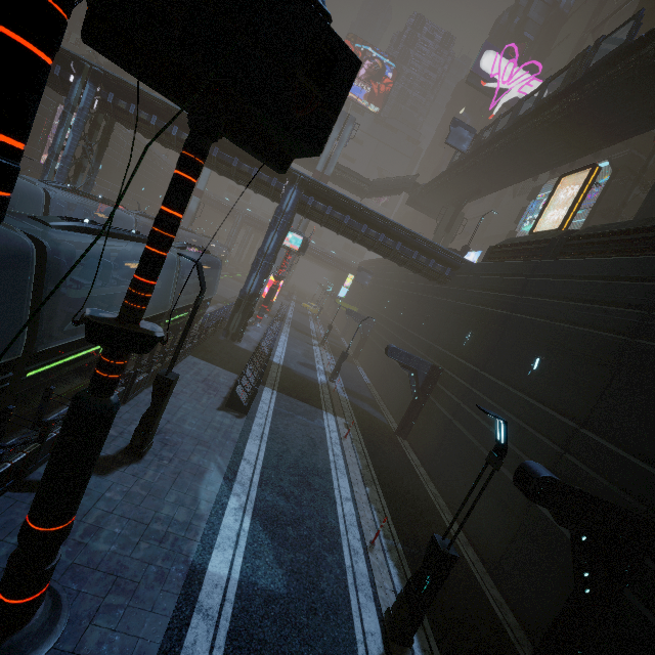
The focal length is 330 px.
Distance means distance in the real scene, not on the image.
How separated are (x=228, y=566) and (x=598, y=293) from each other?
14466mm

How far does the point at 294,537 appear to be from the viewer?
8.92 m

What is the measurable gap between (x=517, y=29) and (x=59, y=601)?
109m

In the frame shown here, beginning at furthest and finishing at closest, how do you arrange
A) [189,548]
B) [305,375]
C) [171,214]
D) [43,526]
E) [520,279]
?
[305,375], [520,279], [189,548], [43,526], [171,214]

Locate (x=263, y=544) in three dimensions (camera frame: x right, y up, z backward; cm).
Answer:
(-161, -548, -826)

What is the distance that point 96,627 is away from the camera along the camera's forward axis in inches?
209

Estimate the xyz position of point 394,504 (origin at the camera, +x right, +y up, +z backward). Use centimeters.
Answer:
(261, -688, -1276)

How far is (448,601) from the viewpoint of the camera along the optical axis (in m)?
9.29

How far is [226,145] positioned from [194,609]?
73.5 ft

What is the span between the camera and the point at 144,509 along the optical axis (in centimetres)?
770

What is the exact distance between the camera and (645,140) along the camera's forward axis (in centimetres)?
2889

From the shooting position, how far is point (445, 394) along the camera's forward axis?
18172 mm

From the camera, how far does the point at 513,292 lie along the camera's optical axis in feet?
54.3

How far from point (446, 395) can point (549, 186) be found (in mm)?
31308

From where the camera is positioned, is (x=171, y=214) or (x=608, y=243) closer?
(x=171, y=214)

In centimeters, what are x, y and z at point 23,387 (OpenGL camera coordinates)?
(-750, -148, -807)

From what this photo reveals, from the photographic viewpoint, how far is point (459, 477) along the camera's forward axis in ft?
48.5

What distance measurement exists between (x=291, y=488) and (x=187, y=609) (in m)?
4.88

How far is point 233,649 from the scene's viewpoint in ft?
19.3

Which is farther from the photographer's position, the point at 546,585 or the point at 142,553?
the point at 546,585

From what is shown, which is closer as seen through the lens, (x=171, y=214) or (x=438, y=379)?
(x=171, y=214)

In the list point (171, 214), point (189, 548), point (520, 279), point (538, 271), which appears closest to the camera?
point (171, 214)

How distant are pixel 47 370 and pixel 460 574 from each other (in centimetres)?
1369
